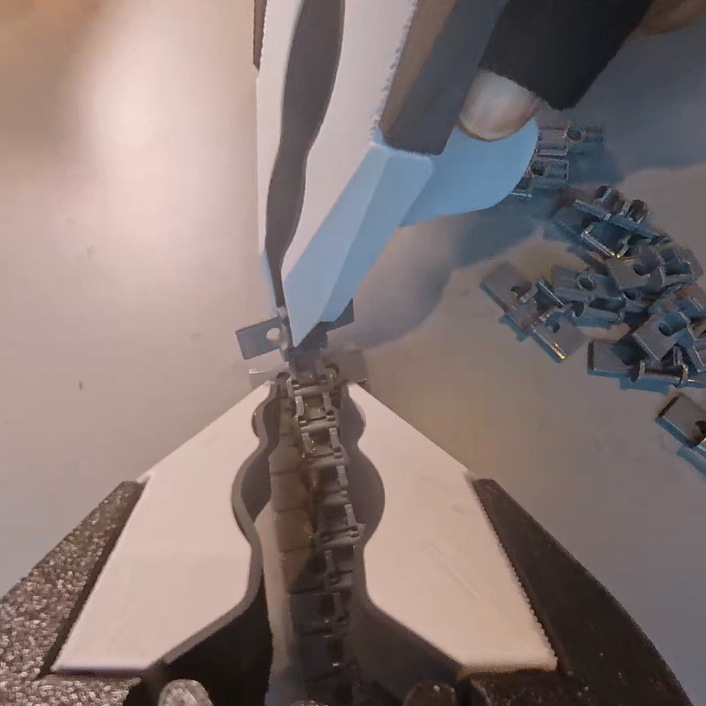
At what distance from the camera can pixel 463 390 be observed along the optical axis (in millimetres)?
161

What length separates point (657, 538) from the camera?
0.478 feet

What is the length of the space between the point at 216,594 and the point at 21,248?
16.2 centimetres

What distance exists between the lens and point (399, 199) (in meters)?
0.11

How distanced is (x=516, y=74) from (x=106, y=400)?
0.14 metres

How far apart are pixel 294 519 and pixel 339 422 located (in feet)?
0.11

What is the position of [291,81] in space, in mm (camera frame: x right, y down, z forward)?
(-15, -60, 124)

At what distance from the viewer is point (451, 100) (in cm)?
9.5

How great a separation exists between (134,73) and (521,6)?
16.7 centimetres

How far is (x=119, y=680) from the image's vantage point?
5.3 centimetres

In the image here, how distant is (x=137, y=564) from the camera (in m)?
0.07

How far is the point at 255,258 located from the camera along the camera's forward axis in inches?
6.93

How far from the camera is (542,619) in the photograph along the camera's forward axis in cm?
6.6

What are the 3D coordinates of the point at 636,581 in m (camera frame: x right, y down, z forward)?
(0.085, 0.071, 0.140)

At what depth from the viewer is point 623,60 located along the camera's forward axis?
21.5cm

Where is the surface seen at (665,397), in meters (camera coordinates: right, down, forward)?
(0.101, 0.017, 0.163)
